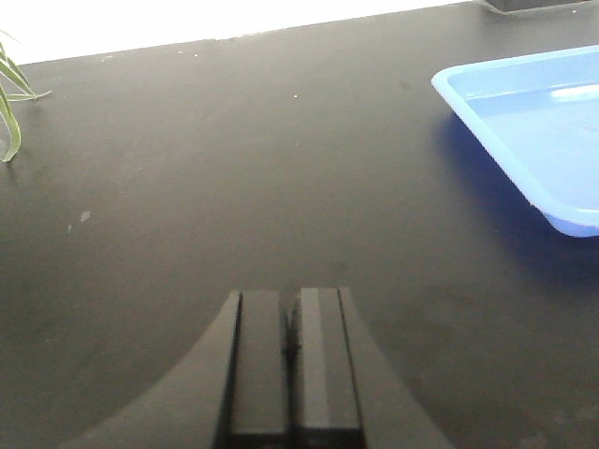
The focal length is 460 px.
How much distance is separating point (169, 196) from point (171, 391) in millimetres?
330

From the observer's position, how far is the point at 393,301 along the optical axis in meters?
0.27

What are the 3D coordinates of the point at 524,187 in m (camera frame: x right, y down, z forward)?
(0.153, -0.011, 0.302)

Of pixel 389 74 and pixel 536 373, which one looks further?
pixel 389 74

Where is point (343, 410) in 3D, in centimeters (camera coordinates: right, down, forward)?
(0.9, 3.3, 7.4)

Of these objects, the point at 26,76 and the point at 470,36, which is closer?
the point at 470,36

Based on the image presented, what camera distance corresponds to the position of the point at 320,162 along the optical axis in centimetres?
40.6

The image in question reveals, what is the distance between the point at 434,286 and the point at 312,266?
7.7 centimetres

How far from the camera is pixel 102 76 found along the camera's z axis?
0.65 meters

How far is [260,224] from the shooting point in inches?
13.60

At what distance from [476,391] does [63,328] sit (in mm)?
236

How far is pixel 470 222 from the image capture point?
31.8cm

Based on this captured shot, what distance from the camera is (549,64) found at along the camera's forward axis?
452 millimetres

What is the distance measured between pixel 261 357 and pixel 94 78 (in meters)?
0.65

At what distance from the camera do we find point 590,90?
0.44 metres

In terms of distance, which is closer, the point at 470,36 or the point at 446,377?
the point at 446,377

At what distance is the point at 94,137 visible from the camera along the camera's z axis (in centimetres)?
50.3

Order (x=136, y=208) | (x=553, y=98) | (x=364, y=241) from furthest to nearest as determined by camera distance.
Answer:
1. (x=553, y=98)
2. (x=136, y=208)
3. (x=364, y=241)

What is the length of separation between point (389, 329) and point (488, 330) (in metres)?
0.05

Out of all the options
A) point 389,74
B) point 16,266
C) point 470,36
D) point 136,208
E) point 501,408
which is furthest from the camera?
point 470,36

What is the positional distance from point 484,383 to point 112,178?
346 mm

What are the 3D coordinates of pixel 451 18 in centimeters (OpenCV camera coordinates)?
(23.9, -27.4, 68.3)

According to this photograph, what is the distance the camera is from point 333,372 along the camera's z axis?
0.271 feet
